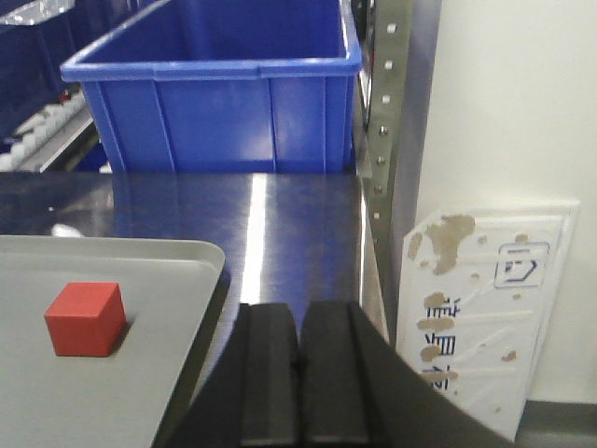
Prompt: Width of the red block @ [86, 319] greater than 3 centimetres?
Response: Yes.

